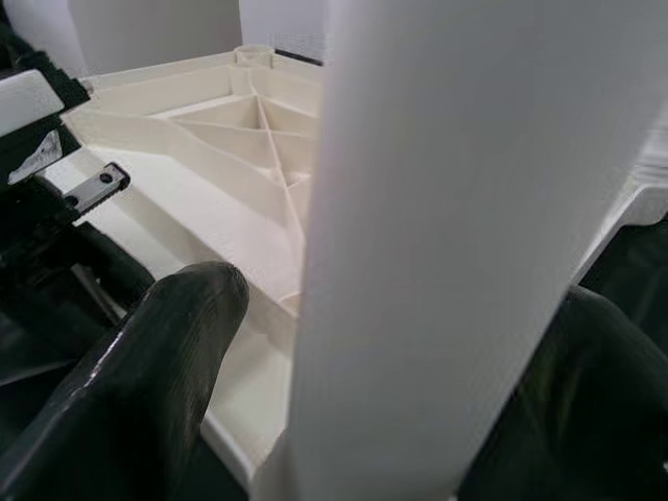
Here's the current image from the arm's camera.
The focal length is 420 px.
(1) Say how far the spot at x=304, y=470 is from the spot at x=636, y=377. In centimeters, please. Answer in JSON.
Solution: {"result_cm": 5.5}
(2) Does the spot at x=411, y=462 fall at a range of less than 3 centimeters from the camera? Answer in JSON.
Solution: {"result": false}
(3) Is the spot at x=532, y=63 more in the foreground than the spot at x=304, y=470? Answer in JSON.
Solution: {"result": true}
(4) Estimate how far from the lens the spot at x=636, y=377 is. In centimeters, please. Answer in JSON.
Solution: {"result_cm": 6.2}
